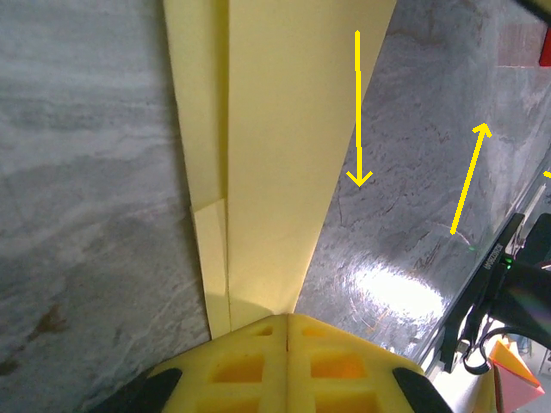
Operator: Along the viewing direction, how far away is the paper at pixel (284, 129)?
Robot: About 2.9 inches.
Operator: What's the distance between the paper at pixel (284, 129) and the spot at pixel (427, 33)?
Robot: I get 2.9 inches.
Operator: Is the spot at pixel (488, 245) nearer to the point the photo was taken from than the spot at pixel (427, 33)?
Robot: no
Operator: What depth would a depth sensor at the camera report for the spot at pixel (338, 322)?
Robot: Depth: 4.8 inches.
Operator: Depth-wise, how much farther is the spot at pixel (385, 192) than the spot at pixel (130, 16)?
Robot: 2.9 inches behind.
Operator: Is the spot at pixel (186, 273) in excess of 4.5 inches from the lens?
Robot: no
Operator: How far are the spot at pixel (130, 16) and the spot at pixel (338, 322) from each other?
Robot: Roughly 4.3 inches in a straight line.
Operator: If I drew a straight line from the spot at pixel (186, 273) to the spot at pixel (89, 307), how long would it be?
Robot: roughly 0.7 inches
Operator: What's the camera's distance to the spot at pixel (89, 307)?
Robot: 2.1 inches.
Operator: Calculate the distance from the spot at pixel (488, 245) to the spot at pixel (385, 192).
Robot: My estimate is 9.5 inches.
